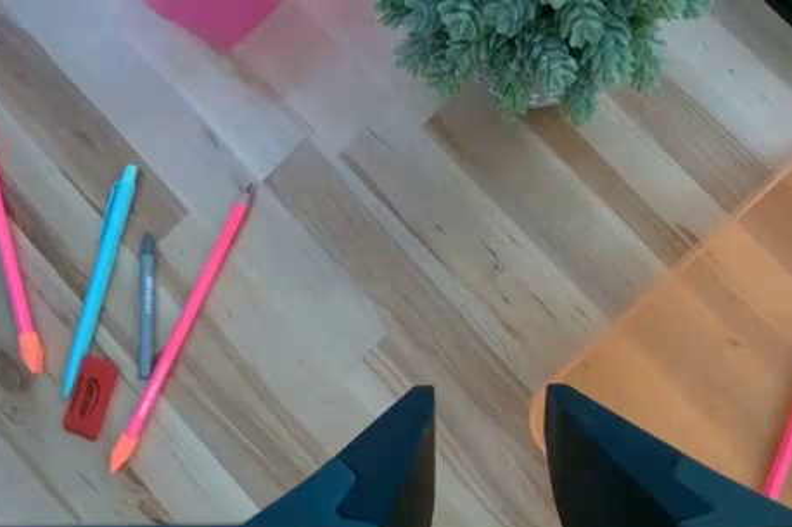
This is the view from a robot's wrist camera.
With col = 1 - int(2 * x / width), which index would the grey crayon get, column 0 or column 1?
(A) column 0 (B) column 1
Answer: B
Which side of the gripper, right or left, faces away from the grey crayon in the camera image?
(A) right (B) left
Answer: A
